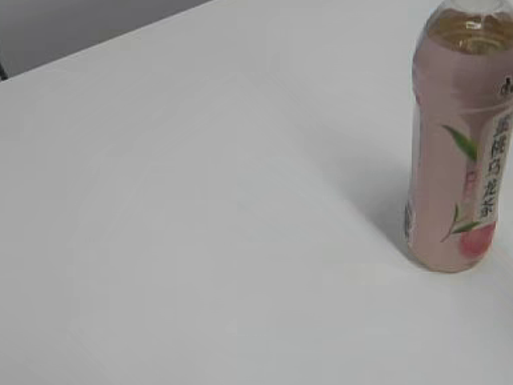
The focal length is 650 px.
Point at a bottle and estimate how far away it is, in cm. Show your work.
Location: (472, 47)
Edge pixels: (415, 126), (511, 131)
Size in the image = sqrt((511 - 415)^2 + (131 - 126)^2) = 96 px
Actual size ≈ 5.3 cm
Distance from the camera = focal length * actual size / size in the image = 650 * 5.3 / 96 = 35.9 cm
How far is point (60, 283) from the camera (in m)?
0.469
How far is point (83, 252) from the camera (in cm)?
48.6
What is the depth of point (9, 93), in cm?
61.8
